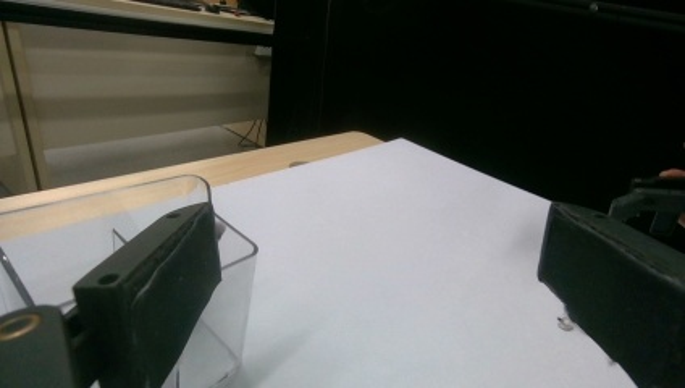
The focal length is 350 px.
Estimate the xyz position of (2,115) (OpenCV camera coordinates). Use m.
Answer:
(-1.059, -0.244, 1.084)

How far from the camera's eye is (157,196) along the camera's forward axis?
0.180m

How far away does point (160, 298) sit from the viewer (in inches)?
2.59

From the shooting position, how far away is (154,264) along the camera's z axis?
0.066 m

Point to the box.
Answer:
(121, 243)

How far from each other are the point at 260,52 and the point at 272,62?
495mm

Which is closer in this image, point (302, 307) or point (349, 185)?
point (302, 307)

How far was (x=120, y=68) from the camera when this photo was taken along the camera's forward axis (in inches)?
51.14

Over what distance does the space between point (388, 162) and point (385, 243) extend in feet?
0.740

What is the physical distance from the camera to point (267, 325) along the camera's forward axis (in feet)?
0.784

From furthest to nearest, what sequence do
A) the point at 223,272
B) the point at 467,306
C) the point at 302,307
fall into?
the point at 467,306 > the point at 302,307 > the point at 223,272

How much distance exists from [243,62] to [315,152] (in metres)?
1.337

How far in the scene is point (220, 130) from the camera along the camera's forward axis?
2111 millimetres

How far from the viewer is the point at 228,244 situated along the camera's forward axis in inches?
7.22

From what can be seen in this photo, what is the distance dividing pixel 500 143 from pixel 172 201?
46.05 inches

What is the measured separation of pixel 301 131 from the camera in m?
1.588

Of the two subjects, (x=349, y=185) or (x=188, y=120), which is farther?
(x=188, y=120)

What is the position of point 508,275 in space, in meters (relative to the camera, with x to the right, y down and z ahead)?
(0.169, 0.083, 0.358)
